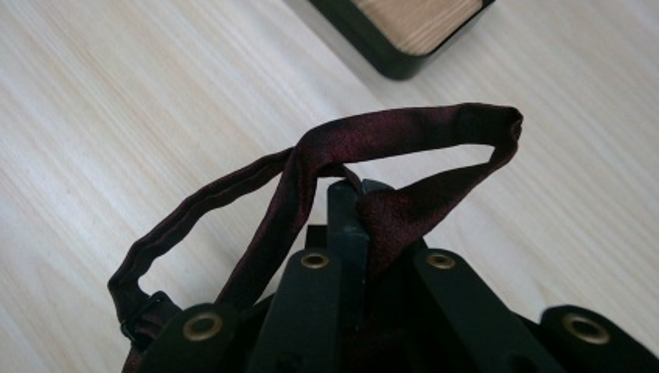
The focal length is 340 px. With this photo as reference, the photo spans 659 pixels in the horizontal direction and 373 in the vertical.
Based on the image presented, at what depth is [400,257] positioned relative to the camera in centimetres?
8.2

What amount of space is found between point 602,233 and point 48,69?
0.354 m

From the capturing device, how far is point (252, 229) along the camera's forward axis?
0.188m

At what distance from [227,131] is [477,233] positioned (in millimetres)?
163

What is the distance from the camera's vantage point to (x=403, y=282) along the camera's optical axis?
8.0 cm

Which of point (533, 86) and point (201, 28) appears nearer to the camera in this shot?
point (201, 28)

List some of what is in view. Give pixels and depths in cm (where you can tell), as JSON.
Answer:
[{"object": "dark red bow tie", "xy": [389, 140]}, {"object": "tray", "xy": [404, 30], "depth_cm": 20.3}]

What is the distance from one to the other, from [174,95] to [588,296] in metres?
0.281

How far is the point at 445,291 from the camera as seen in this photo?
0.063 meters

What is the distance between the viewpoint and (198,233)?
184mm

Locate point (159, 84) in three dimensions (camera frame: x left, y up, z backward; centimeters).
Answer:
(10.0, 6.0, -19.9)

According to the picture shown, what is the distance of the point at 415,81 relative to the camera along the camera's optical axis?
223mm

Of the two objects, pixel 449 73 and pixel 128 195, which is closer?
pixel 128 195

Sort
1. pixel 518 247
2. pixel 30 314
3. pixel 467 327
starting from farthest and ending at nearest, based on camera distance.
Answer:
pixel 518 247
pixel 30 314
pixel 467 327

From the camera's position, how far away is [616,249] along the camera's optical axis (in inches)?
8.59

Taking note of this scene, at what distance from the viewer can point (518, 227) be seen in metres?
0.212

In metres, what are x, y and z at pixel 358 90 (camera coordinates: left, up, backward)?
(-0.019, 0.061, -0.216)

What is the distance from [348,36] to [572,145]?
17.0cm
